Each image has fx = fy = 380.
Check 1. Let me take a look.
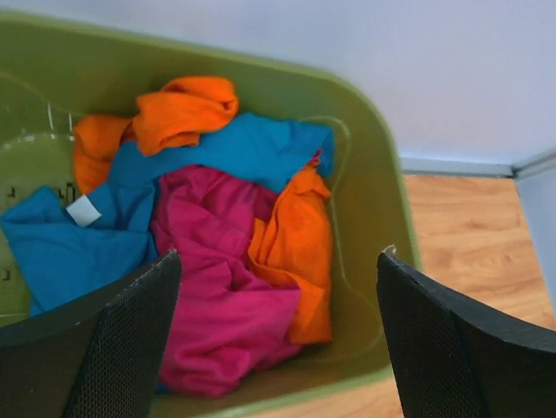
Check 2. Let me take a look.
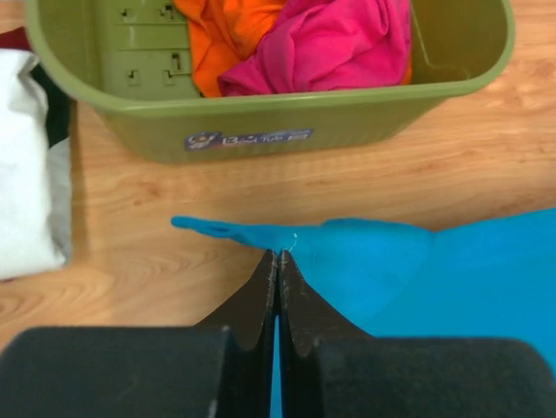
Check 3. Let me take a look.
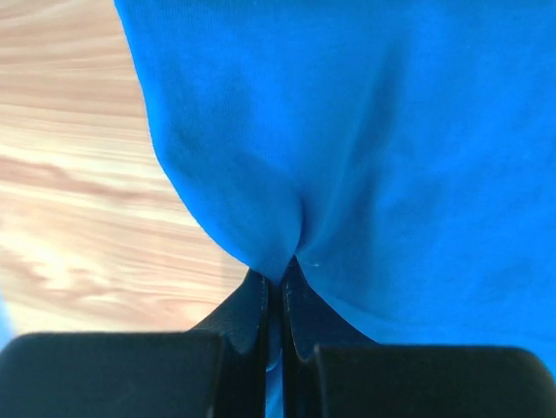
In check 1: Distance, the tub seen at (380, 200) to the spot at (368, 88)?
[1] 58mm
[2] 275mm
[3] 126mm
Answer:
[3]
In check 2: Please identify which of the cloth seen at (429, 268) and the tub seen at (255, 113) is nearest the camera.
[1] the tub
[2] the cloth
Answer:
[1]
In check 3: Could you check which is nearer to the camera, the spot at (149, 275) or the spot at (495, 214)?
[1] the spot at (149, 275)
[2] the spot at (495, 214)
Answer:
[2]
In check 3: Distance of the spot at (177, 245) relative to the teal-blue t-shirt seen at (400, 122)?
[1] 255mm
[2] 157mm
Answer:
[2]
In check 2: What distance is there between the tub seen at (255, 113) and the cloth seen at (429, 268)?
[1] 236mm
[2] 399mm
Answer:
[1]
